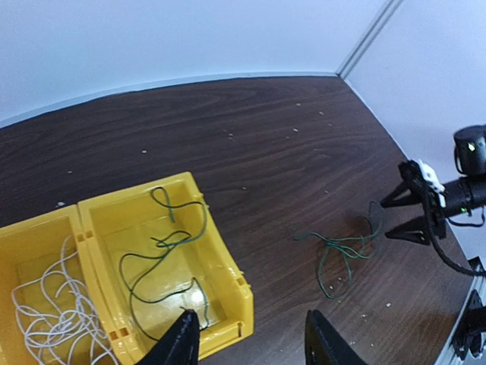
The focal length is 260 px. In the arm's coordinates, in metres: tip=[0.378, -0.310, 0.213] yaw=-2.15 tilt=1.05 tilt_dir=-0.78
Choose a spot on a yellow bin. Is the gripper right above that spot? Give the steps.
Yellow bin: at (198, 277)
Where the gripper would land: (192, 331)
Gap right in the picture: about 0.001 m
Gap up in the picture: about 0.064 m
Picture right, in the arm's axes = (cos(yaw), sin(yaw)) = (cos(-2.15), sin(-2.15)) = (-0.547, -0.837)
Picture up, in the arm's axes = (-sin(yaw), cos(yaw)) = (0.837, -0.547)
Move = gap right * picture right + gap up * picture up = 0.001 * (-0.547, -0.837) + 0.064 * (0.837, -0.547) = (0.053, -0.036) m
Goal = tip + move = (0.378, -0.310) + (0.053, -0.036) = (0.431, -0.346) m
Length of the move = sqrt(0.053^2 + (-0.036)^2) = 0.064 m
Lined up (within 0.02 m)? 0.064 >= 0.02, so no
